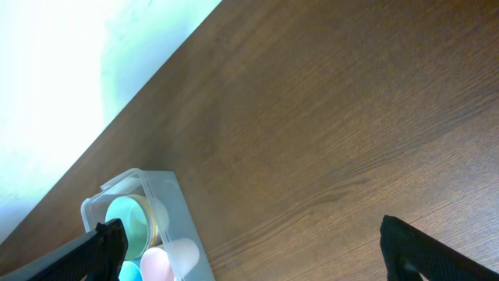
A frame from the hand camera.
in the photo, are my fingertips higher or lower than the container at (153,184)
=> lower
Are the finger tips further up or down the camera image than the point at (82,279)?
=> up
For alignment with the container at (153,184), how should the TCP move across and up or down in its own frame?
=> left by 0.170 meters and down by 0.189 meters
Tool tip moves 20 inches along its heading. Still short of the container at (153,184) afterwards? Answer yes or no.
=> no
